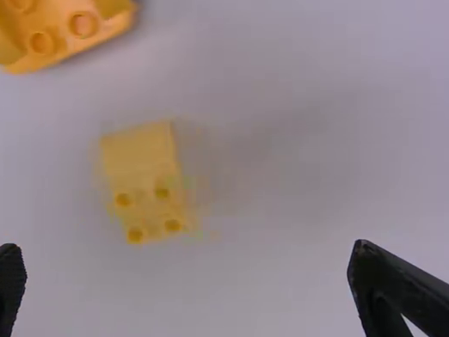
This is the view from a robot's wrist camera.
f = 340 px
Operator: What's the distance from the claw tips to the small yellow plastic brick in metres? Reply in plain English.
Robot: The gap from the gripper tips to the small yellow plastic brick is around 0.050 m.
